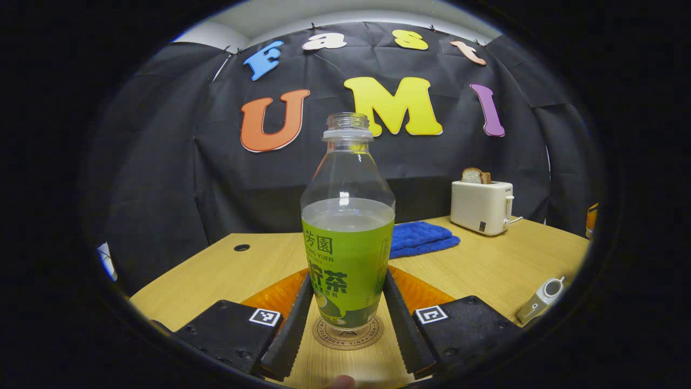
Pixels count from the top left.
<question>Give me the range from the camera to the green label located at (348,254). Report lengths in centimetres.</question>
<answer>9.0</answer>
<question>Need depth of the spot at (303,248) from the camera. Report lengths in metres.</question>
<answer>0.425</answer>
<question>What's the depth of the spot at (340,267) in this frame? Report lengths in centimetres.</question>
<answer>9.3</answer>
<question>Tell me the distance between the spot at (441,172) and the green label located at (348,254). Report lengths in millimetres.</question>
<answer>588</answer>
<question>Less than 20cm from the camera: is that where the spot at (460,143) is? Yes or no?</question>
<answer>no</answer>
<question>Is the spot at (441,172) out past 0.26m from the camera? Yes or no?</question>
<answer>yes</answer>
